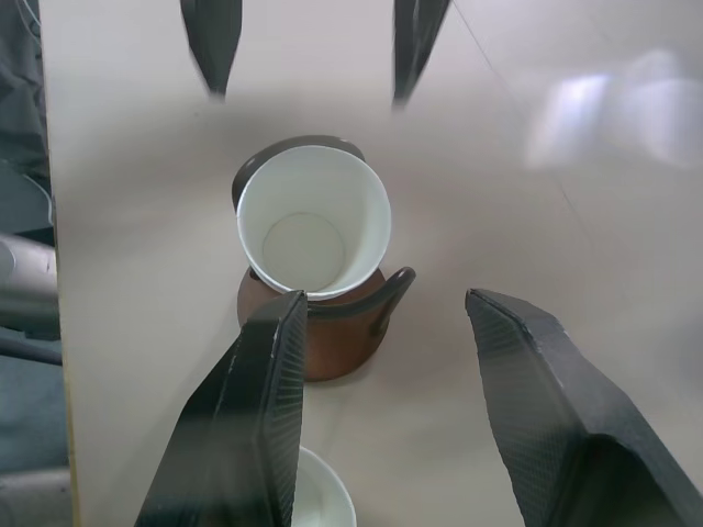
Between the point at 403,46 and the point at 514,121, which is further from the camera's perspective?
the point at 514,121

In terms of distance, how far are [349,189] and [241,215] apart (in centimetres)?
6.2

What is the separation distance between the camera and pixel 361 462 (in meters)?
0.271

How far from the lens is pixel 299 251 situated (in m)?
0.293

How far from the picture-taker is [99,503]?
24.9cm

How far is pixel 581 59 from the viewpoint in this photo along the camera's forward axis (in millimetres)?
452

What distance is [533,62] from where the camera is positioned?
0.439 metres

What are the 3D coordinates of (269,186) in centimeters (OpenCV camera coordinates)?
(-4.0, -4.1, 22.9)

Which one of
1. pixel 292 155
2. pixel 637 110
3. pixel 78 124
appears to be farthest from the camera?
pixel 637 110

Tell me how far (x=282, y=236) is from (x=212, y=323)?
0.076 m

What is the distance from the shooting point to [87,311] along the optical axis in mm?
290

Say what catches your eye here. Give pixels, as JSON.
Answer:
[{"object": "holder", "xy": [325, 335]}]

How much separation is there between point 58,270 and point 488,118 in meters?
0.373

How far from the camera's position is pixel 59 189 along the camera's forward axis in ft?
1.063

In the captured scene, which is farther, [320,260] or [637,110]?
[637,110]

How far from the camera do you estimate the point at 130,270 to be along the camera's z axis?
0.997 feet

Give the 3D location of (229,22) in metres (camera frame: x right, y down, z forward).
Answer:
(-0.046, -0.095, 0.169)

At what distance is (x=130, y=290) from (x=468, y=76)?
0.354 metres
